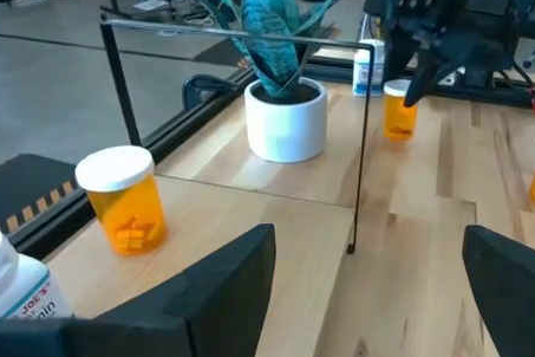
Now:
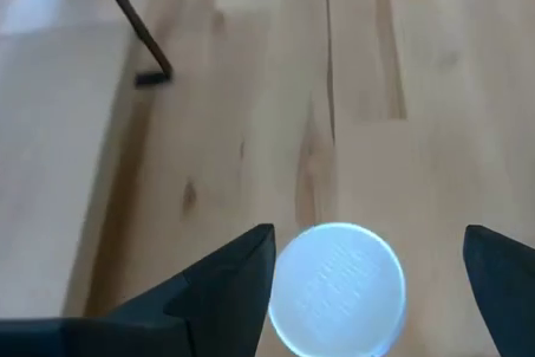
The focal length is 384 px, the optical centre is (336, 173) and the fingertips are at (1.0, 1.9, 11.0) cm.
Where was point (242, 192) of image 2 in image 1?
out of view
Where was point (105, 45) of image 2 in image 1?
[335, 220]
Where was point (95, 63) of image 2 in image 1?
[326, 230]
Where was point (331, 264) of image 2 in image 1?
out of view
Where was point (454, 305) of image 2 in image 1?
out of view
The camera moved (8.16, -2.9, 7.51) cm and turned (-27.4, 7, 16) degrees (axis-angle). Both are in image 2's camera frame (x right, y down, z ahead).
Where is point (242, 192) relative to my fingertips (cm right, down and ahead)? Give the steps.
Match in image 1: out of view, so can't triangulate
Estimated depth ≈ 21.7 cm
Right of the camera = (x − centre x) × depth ÷ focal length = (242 − 336) × 21.7 ÷ 384 = -5.3 cm
Down from the camera = (y − centre y) × depth ÷ focal length = (192 − 173) × 21.7 ÷ 384 = 1.1 cm
From the fingertips = (right, down, depth) − fingertips = (-5.3, 1.1, 21.7) − (1.0, 1.9, 11.0) = (-6.3, -0.8, 10.7) cm
Is that point where the fingertips would close? no
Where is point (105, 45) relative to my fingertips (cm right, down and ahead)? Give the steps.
Match in image 1: (335, 220)
Lens distortion: small
With the camera's turn undone = (335, 220) rotated by (27.4, -7, -16) degrees = (273, 37)
Parallax in x = 273 − 105 = 168 px
Pixels from centre = 273 − 336 = -63 px
Depth = (focal length × move right − pixels from centre × move ahead) ÷ parallax = (384 × 8.16 − (-63) × 7.51) ÷ 168 = (3133.44 − (-473.13)) ÷ 168 = 3606.57 ÷ 168 = 21.5 cm
Right of the camera = (x − centre x) × depth ÷ focal length = (105 − 336) × 21.5 ÷ 384 = -12.9 cm
Down from the camera = (y − centre y) × depth ÷ focal length = (45 − 173) × 21.5 ÷ 384 = -7.2 cm
From the fingertips = (right, down, depth) − fingertips = (-12.9, -7.2, 21.5) − (1.0, 1.9, 11.0) = (-13.9, -9.1, 10.5) cm
Is that point where the fingertips would close? no
